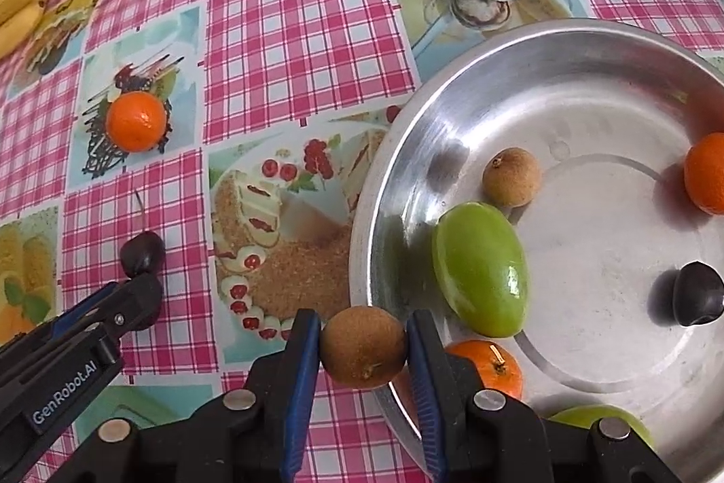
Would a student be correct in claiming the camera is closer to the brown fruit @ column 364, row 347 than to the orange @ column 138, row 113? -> yes
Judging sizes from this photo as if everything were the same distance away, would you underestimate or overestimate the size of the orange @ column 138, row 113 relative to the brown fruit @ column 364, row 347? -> underestimate
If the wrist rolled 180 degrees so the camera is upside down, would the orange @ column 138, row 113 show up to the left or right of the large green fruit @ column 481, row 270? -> right
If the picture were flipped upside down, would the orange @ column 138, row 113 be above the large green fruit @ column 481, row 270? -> no
